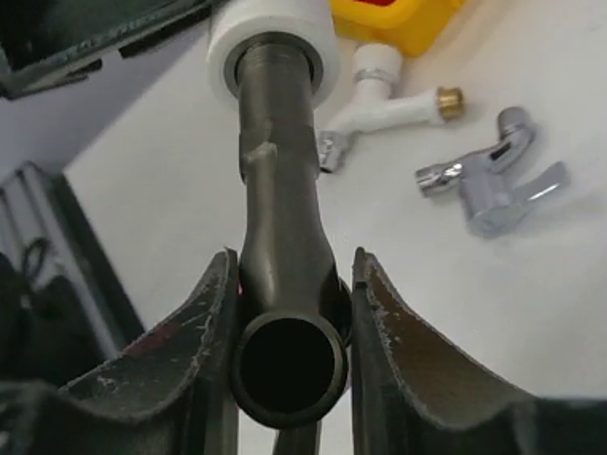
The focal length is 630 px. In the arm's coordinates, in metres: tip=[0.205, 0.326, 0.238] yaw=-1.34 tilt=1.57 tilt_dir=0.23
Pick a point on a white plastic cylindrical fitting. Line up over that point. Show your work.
White plastic cylindrical fitting: at (285, 3)
Going straight down, the gripper lands at: (304, 269)
Offset right in the image ≈ 0.011 m (measured parallel to the ground, though from here the point appears left of the landing spot)
Offset up in the image ≈ 0.062 m
Image right, in the arm's axes = (cos(yaw), sin(yaw)) = (cos(-1.34), sin(-1.34)) = (0.229, -0.973)
Image up, in the arm's axes = (-sin(yaw), cos(yaw)) = (0.973, 0.229)
Move = offset right × image right + offset up × image up = 0.011 × (0.229, -0.973) + 0.062 × (0.973, 0.229) = (0.063, 0.003) m
New position = tip + move = (0.205, 0.326) + (0.063, 0.003) = (0.268, 0.329) m
Distance to move = √(0.063² + 0.003²) = 0.063 m
Lined up before moving (within 0.02 m)? 0.063 ≥ 0.02, so no
